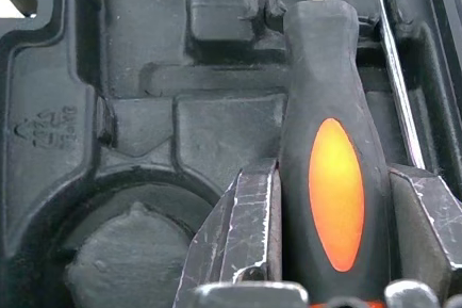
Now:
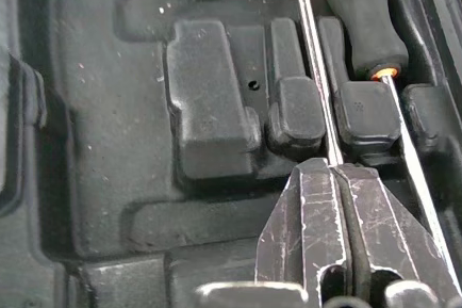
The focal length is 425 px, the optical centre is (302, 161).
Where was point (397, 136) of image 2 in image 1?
[377, 20]
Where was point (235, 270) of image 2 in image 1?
[228, 104]
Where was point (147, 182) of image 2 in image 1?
[163, 48]
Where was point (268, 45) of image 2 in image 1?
out of view
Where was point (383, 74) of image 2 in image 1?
out of view
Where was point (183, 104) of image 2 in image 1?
out of view
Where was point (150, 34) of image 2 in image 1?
out of view
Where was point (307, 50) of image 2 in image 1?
out of view
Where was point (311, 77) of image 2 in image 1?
out of view
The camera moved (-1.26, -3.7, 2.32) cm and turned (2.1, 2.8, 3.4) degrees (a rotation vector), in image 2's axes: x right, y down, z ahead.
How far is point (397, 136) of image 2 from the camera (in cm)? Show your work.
In image 1: (377, 20)
Lens distortion: small
Corrected for the turn = (377, 20) rotated by (-2.1, -2.8, -3.4) degrees = (347, 34)
Shift in y = 34 - 136 = -102 px
Pixels from centre = 34 - 161 = -127 px
Depth = (focal length * move down - pixels from centre * move ahead) / shift = (425 * (-3.7) - (-127) * 2.32) / (-102) = (-1572.5 - (-294.64)) / (-102) = -1277.86 / (-102) = 12.5 cm
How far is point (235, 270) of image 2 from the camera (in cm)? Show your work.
In image 1: (228, 104)
Lens distortion: small
Corrected for the turn = (228, 104) rotated by (-2.1, -2.8, -3.4) degrees = (204, 124)
Shift in y = 124 - 270 = -146 px
Pixels from centre = 124 - 161 = -37 px
Depth = (focal length * move down - pixels from centre * move ahead) / shift = (425 * (-3.7) - (-37) * 2.32) / (-146) = (-1572.5 - (-85.84)) / (-146) = -1486.66 / (-146) = 10.2 cm
